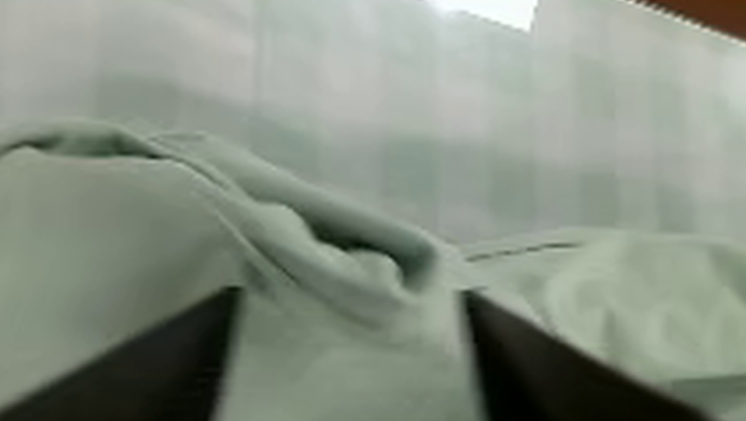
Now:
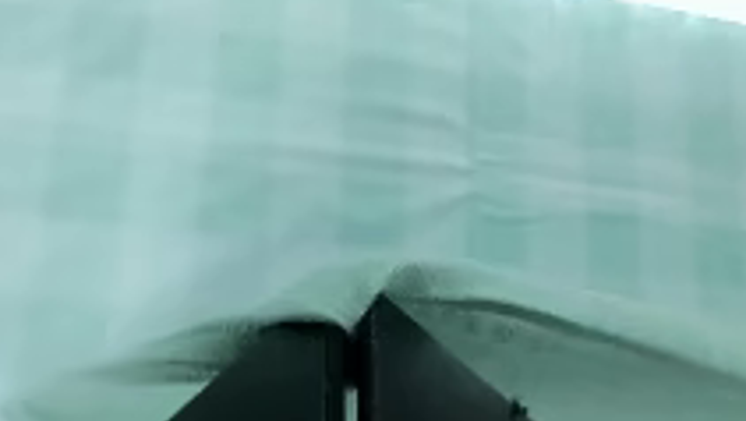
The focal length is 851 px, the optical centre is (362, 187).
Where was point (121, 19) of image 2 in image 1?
out of view
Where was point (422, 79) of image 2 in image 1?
[181, 105]
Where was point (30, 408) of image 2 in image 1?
out of view
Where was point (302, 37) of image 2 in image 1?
[16, 39]
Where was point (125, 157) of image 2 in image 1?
out of view
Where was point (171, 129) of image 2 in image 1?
out of view
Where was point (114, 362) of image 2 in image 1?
out of view
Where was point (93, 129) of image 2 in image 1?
out of view
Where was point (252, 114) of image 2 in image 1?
out of view
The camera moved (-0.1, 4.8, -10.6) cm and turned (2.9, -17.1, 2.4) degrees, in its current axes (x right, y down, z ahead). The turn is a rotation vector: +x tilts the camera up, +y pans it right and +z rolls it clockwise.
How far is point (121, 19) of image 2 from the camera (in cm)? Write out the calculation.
In image 1: out of view, so can't triangulate
Depth by eye ≈ 46.8 cm
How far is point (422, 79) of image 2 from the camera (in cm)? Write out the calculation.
In image 1: (181, 105)
Lens distortion: small
Without the rotation = (181, 105) rotated by (-2.9, 17.1, -2.4) degrees = (436, 152)
Parallax in y = 152 - 79 = 73 px
Pixels from centre = 152 - 187 = -35 px
Depth = (focal length * move down - pixels from centre * move ahead) / parallax = (851 * 4.8 - (-35) * (-10.6)) / 73 = (4084.8 - 371) / 73 = 3713.8 / 73 = 50.9 cm
